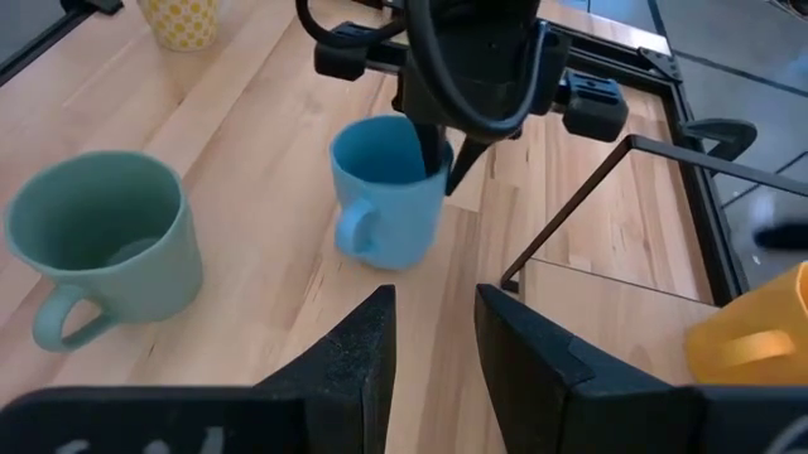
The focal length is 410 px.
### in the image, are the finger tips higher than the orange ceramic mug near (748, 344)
Yes.

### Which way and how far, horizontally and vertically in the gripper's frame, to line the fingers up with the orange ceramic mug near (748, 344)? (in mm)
Right: 193 mm, then down: 91 mm.

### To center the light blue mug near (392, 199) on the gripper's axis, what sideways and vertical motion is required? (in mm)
Left: 18 mm, then down: 23 mm.

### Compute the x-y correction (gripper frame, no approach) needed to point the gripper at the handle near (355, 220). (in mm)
Left: 42 mm, then down: 33 mm.

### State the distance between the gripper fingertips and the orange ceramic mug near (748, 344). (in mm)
Approx. 236 mm.

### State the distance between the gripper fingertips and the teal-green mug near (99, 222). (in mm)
Approx. 280 mm.

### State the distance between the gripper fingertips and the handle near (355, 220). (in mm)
Approx. 169 mm.

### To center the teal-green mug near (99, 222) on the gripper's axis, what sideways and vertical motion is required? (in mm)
Left: 222 mm, then down: 38 mm.

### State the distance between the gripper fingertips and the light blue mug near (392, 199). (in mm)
Approx. 173 mm.

